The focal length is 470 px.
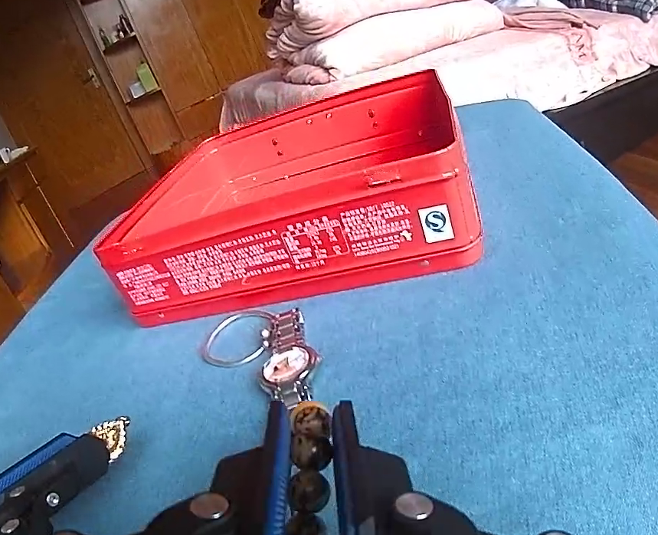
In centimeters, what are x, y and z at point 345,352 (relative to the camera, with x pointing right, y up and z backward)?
(0.8, -4.2, -23.1)

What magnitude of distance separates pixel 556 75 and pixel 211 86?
2.819m

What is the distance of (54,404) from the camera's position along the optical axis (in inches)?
11.12

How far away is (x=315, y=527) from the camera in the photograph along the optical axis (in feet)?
0.342

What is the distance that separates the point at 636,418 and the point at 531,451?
0.044 m

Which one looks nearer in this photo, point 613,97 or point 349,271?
point 349,271

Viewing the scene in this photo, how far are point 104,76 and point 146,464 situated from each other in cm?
404.9

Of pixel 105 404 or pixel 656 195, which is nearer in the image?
pixel 105 404

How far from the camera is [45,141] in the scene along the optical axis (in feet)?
11.286

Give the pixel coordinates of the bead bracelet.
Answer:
(306,475)

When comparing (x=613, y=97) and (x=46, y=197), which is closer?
(x=613, y=97)

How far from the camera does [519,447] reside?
152 millimetres

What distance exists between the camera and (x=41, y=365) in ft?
1.117

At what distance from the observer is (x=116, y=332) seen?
336mm

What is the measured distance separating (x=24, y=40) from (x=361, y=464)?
4365 mm

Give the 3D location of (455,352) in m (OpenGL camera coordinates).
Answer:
(0.057, -0.038, -0.204)

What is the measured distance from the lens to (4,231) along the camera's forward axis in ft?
5.705

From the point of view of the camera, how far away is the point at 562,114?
3.801 ft
